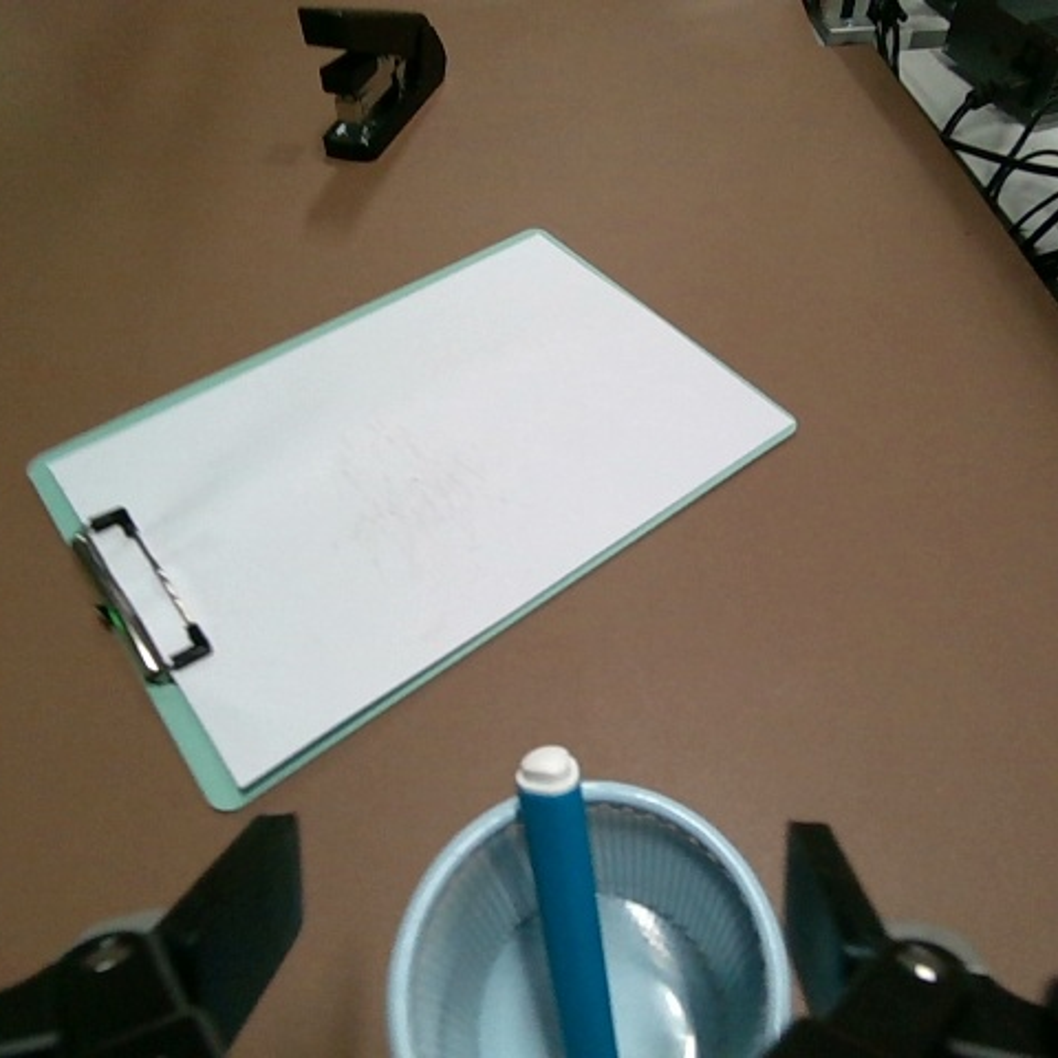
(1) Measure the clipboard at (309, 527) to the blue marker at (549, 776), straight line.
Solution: 23 centimetres.
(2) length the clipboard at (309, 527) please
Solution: 31 centimetres.
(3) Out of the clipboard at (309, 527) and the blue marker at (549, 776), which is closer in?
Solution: The blue marker.
